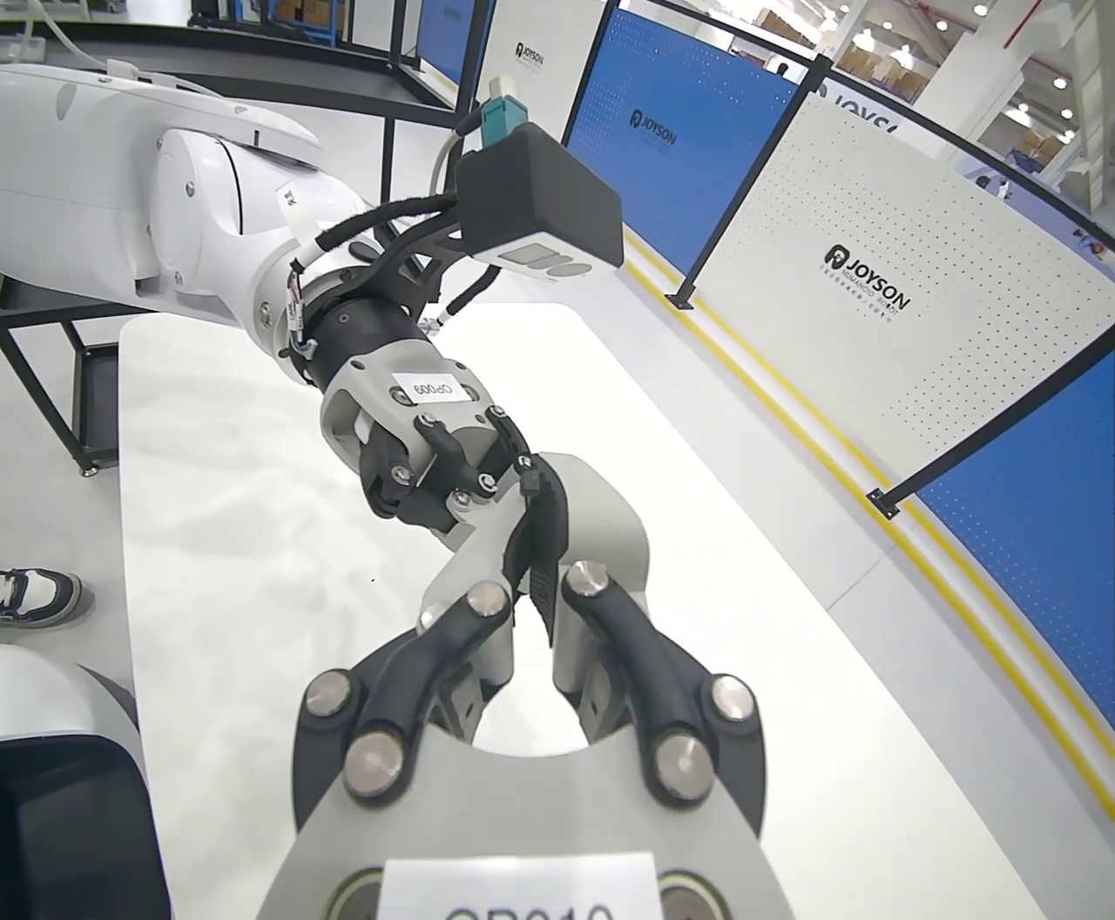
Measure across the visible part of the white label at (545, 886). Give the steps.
True span: about 3.3 cm
Opposite edges: (382, 886), (657, 886)
Span in the image = 657 - 382 = 275 px
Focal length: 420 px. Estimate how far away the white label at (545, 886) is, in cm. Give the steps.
Depth = focal length * true span / span in the image = 420 * 3.3 / 275 = 5.0 cm
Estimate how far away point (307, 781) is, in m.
0.060
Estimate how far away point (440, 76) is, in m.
2.836
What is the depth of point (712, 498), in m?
0.516
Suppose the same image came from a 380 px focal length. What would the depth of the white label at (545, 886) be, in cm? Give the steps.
Depth = focal length * true span / span in the image = 380 * 3.3 / 275 = 4.6 cm
